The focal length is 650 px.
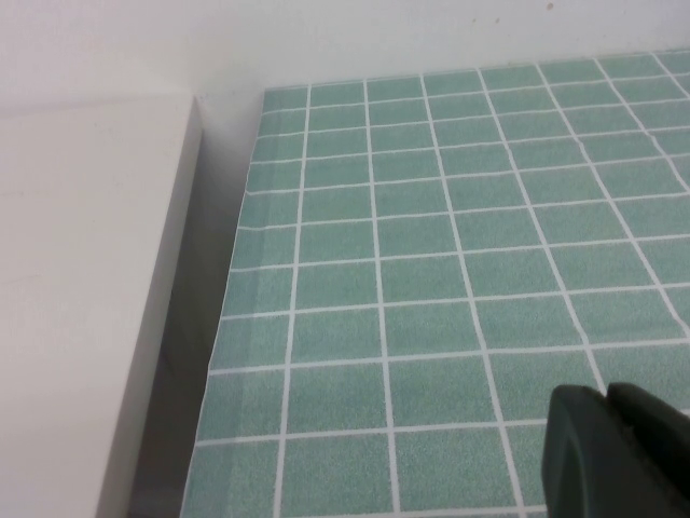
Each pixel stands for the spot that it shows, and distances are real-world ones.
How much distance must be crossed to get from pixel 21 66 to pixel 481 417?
47.4cm

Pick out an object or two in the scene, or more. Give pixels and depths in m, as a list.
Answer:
- green tiled table (431, 239): 0.402 m
- white ledge (87, 281): 0.379 m

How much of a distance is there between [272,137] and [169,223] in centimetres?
13.2

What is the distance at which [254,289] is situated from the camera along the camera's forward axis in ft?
1.252

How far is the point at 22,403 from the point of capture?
1.017 ft

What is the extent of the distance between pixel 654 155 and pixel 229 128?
347mm

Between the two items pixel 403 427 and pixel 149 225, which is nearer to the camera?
pixel 403 427

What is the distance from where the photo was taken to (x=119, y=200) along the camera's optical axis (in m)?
0.443

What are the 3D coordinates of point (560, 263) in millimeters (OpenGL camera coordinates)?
(120, 1, -371)

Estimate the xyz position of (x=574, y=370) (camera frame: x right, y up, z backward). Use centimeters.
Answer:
(10.7, -5.0, -31.0)

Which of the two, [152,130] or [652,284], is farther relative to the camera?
[152,130]

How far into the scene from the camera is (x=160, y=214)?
428 mm

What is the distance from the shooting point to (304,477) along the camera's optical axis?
11.01 inches

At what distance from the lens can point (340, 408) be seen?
307 mm

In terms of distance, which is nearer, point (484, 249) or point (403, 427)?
point (403, 427)

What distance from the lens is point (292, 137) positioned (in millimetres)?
518

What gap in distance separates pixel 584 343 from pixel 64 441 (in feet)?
0.807

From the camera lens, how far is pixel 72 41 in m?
0.533
